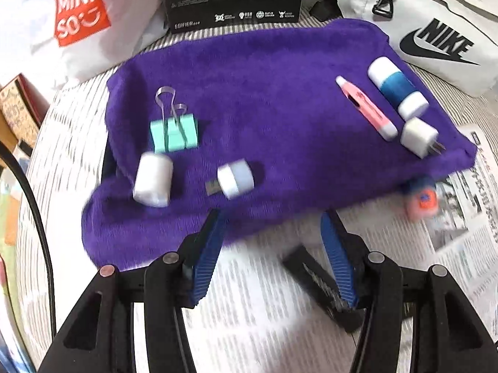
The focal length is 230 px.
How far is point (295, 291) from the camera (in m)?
0.141
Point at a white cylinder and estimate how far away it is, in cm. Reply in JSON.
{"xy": [152, 181], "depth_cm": 14.7}
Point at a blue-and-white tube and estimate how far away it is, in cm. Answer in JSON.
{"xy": [398, 87], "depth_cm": 20.7}
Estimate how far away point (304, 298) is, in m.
0.138
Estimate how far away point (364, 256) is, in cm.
7.7
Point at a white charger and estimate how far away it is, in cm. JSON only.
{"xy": [420, 137], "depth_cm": 17.7}
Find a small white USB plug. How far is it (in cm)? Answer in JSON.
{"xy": [234, 179], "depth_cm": 15.4}
